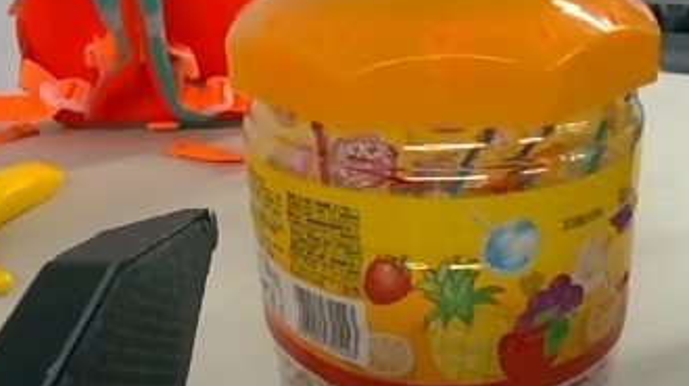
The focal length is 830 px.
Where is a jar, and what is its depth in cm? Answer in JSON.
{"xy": [437, 78], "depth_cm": 21.1}
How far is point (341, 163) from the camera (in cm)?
22.5
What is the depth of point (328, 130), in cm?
22.4
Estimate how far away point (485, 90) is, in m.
0.21
